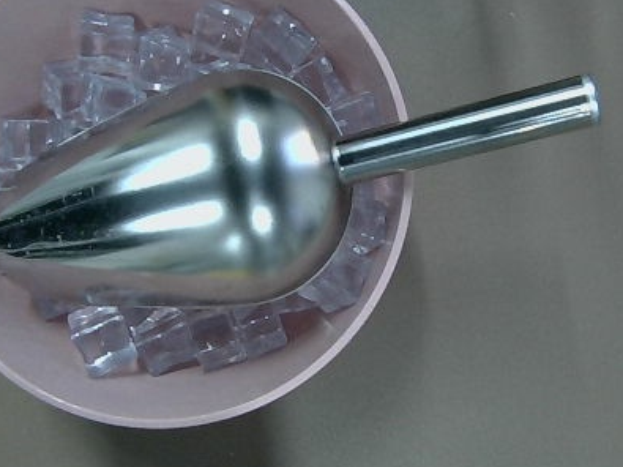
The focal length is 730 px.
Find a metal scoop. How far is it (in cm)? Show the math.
Pixel: (207, 198)
Edges: (293, 82), (293, 289)
Size in pixels = 289 - 82 = 207 px
True size ~ 8.0 cm
Depth = focal length * true size / size in pixels = 730 * 8.0 / 207 = 28.2 cm
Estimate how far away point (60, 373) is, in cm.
30.4
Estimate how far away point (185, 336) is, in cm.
32.7
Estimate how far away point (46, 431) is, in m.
0.38
